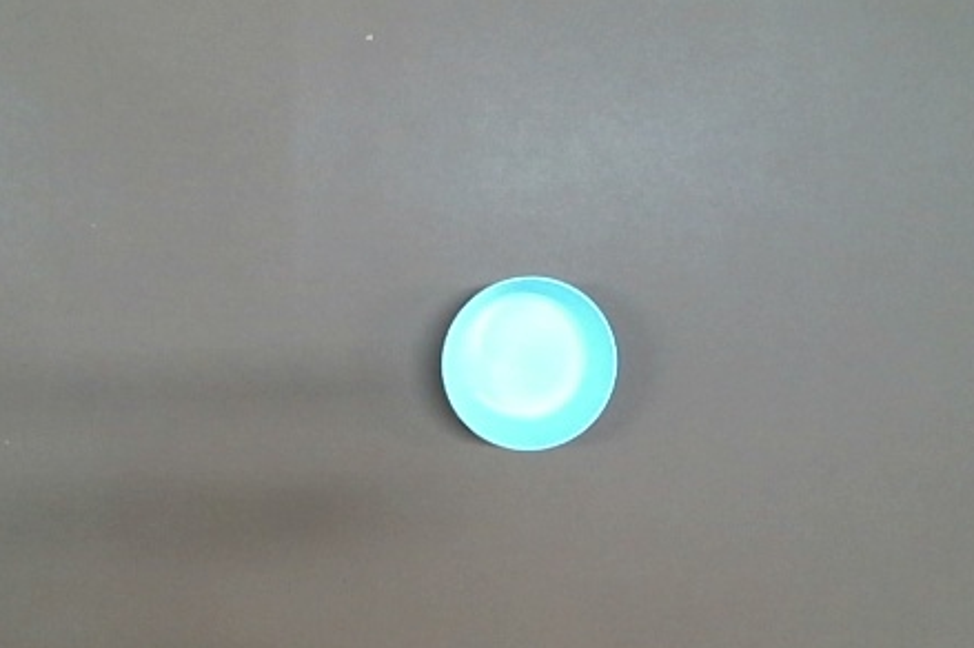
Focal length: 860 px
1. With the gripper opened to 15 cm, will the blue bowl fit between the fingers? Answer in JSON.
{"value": true}
